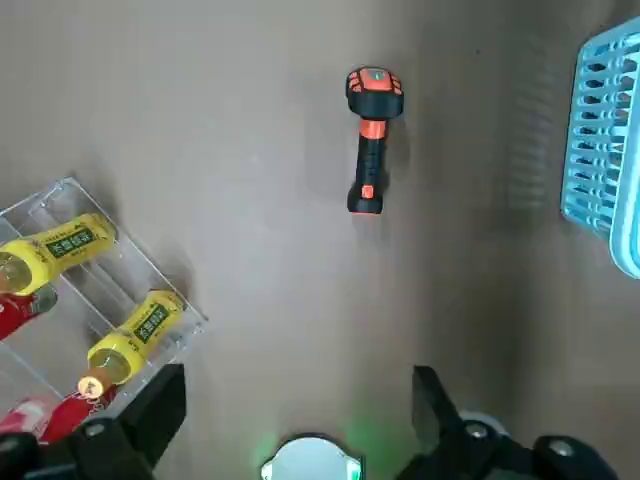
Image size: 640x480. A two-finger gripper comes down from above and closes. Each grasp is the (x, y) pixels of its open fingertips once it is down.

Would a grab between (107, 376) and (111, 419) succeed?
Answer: No

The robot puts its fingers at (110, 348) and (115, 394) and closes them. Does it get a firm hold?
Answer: Yes

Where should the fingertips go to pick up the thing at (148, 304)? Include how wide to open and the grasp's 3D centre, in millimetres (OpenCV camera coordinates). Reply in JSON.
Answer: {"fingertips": [[76, 361], [125, 392]], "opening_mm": 70, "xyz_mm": [-273, 163, 476]}

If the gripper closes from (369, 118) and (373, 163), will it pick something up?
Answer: No

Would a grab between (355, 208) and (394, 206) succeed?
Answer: No

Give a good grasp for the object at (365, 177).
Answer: [[350, 140], [392, 141]]

